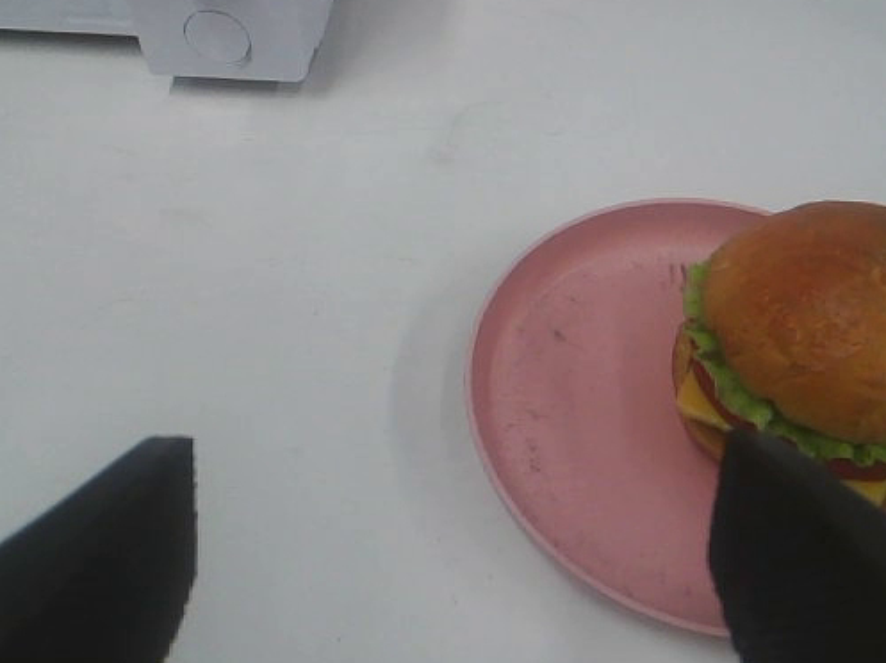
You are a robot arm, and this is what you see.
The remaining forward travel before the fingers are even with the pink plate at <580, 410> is 9.5 inches.
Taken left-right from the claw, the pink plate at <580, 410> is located 2.4 inches right.
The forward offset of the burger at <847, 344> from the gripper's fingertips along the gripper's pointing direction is 6.4 inches.
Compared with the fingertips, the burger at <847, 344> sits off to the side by 5.2 inches right.
